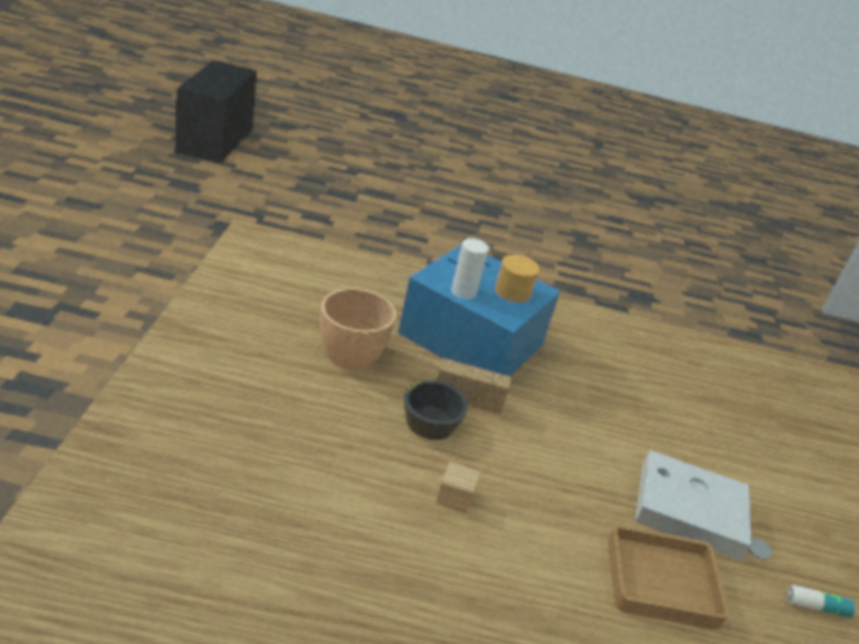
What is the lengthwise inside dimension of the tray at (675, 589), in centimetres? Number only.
7.8
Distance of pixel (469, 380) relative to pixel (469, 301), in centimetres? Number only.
8.0
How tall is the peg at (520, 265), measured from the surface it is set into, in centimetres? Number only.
3.2
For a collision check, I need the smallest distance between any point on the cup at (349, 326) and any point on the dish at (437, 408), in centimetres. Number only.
5.1
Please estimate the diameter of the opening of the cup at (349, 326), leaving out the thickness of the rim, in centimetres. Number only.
6.5
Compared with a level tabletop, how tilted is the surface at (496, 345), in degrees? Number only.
90
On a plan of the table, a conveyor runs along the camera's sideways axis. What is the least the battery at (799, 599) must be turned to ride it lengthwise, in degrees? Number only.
9
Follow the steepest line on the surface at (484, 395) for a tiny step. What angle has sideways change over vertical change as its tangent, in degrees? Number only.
0
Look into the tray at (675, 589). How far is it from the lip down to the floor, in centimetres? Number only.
1.2
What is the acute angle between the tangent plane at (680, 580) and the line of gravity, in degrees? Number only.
90
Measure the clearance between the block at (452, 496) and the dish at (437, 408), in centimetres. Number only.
4.2
